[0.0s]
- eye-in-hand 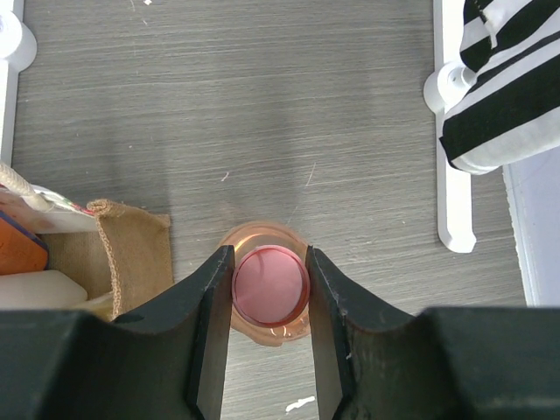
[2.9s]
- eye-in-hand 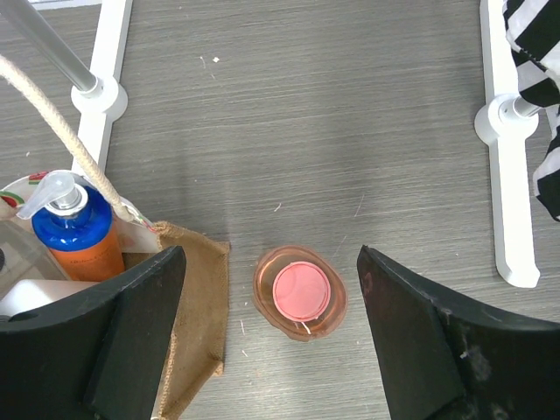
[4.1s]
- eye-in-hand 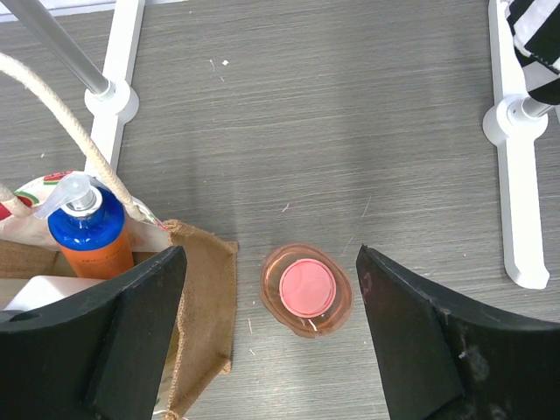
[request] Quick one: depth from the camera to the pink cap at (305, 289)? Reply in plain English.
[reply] 0.21 m, roughly.
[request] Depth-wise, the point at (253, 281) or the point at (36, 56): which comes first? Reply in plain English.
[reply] Should be the point at (253, 281).
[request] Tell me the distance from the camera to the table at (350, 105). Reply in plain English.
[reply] It's roughly 0.42 m from the lens.
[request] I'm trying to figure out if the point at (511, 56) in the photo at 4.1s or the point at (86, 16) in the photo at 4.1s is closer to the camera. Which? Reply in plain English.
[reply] Should be the point at (511, 56) in the photo at 4.1s.
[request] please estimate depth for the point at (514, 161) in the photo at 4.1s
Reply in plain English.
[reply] It's about 0.37 m away.
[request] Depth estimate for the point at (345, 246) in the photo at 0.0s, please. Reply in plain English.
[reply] It's about 0.37 m away.
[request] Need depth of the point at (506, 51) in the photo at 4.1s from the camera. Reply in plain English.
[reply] Looks like 0.40 m.
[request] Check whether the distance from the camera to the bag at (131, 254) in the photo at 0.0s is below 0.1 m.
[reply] No
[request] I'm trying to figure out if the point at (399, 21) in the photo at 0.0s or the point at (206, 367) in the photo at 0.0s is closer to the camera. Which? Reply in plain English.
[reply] Should be the point at (206, 367) in the photo at 0.0s.
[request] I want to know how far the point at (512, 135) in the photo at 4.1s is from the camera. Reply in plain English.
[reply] The camera is 0.37 m from the point at (512, 135) in the photo at 4.1s.
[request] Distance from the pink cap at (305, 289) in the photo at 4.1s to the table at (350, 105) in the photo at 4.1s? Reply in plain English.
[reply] Somewhere around 0.29 m.
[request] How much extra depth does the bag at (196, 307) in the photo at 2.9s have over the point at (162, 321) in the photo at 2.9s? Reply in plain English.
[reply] 0.15 m farther.
